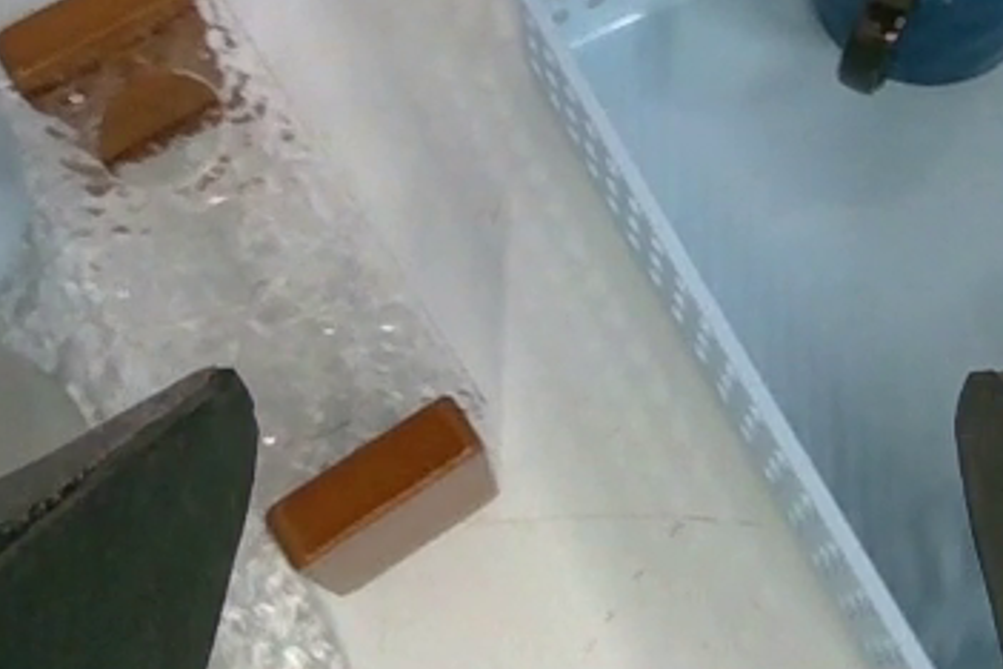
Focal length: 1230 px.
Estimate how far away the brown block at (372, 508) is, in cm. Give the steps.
Physical size ≈ 5.7 cm
Opposite edges: (292, 561), (479, 439)
Size in pixels = √((479 - 292)² + (561 - 439)²) = 223 px
Distance from the camera = focal length × physical size / size in pixels = 1230 × 5.7 / 223 = 31.4 cm
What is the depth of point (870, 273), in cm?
43.2
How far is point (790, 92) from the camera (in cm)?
45.7
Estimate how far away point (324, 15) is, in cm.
46.5
